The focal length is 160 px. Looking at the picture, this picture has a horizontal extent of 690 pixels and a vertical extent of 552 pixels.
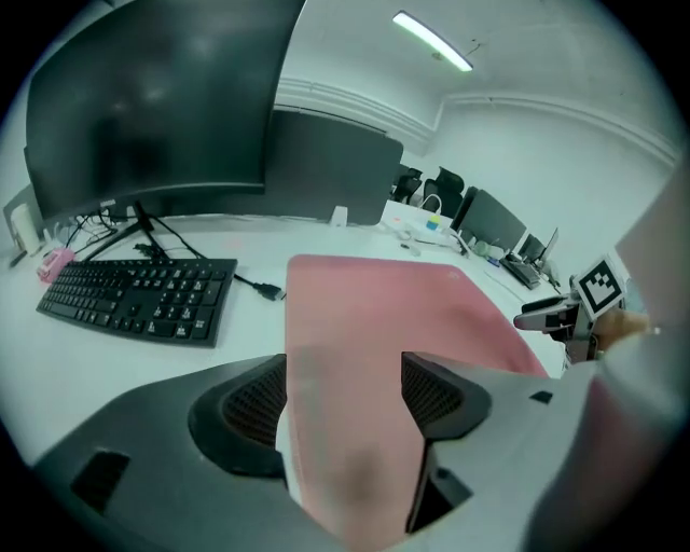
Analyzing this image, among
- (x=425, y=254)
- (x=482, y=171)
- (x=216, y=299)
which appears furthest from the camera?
(x=482, y=171)

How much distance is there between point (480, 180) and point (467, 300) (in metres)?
3.06

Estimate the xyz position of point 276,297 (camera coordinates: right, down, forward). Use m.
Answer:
(-0.085, 0.028, 0.193)

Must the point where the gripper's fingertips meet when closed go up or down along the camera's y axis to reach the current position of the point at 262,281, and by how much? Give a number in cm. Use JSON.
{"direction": "up", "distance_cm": 4.3}

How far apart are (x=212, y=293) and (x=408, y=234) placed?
1.639ft

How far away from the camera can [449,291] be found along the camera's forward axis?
30.1cm

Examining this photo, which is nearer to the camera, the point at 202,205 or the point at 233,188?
the point at 233,188

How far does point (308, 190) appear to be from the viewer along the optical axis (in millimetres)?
348

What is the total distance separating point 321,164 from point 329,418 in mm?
421

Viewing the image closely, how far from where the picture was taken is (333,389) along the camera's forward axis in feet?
0.43

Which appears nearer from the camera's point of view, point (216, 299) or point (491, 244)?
point (216, 299)

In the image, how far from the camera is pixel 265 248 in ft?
0.91

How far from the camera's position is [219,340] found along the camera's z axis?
0.14 metres

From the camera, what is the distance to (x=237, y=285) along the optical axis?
19.7cm

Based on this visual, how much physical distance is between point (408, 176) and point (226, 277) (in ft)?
10.42

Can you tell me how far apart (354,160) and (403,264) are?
26.5cm

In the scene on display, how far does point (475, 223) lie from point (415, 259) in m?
0.46

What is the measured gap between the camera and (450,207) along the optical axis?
54.02 inches

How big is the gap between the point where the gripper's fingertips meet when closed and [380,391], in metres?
0.07

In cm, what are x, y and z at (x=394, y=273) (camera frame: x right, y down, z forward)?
(9.5, -0.3, 30.6)

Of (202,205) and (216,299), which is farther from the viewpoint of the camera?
(202,205)

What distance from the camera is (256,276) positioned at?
0.718 ft

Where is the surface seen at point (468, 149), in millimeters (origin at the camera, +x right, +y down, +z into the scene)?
(2186, -2223, 2028)

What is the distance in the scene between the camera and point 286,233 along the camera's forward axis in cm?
33.6

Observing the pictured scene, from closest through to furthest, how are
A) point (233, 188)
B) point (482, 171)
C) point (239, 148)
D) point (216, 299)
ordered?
point (216, 299) → point (239, 148) → point (233, 188) → point (482, 171)

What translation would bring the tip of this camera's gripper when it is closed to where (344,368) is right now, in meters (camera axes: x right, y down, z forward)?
(-0.008, 0.040, 0.039)

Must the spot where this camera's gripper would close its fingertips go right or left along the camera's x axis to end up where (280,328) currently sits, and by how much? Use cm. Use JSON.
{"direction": "left", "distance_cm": 7.8}
